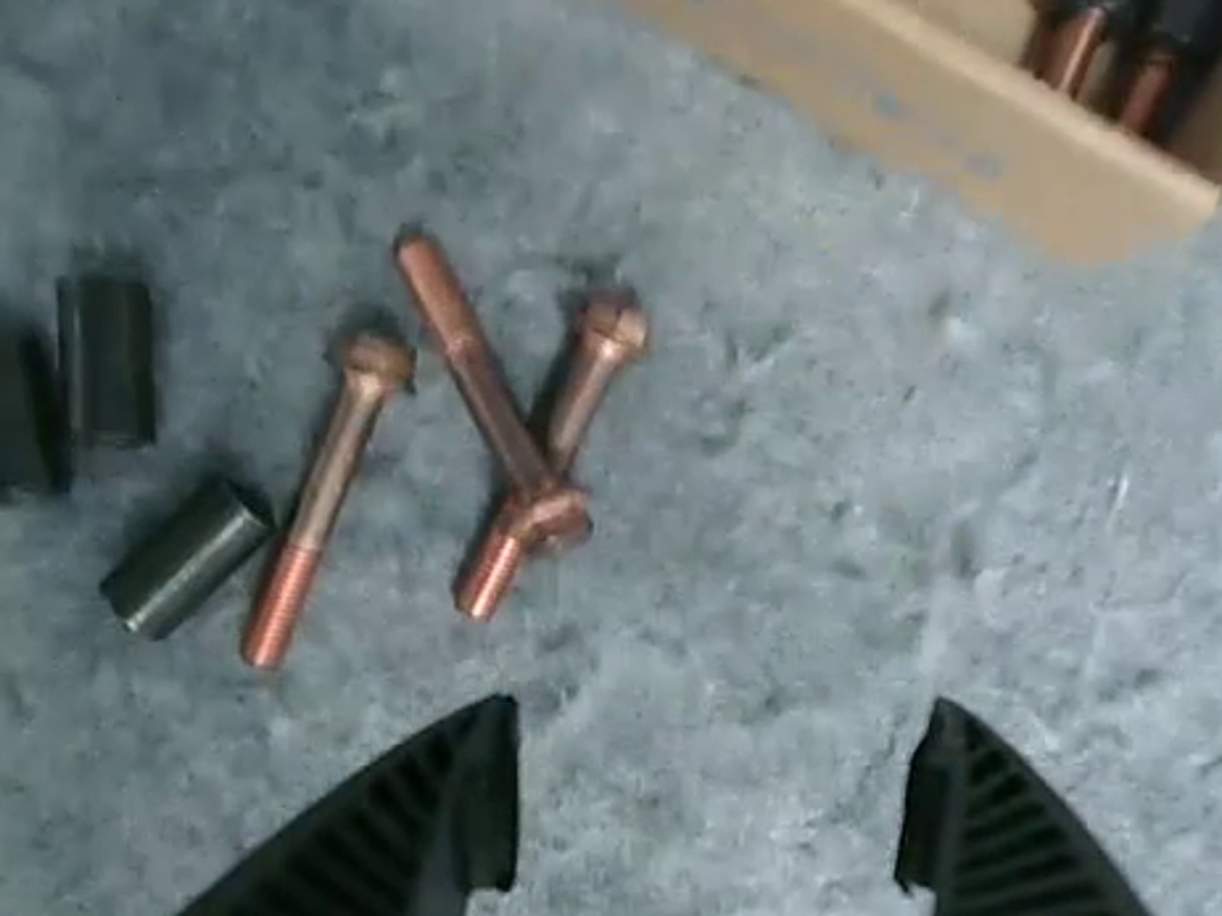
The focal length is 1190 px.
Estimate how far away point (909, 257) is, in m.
0.266
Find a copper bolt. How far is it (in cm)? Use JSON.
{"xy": [378, 365], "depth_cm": 24.6}
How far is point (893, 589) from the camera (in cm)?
26.1
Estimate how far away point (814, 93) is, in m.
0.255
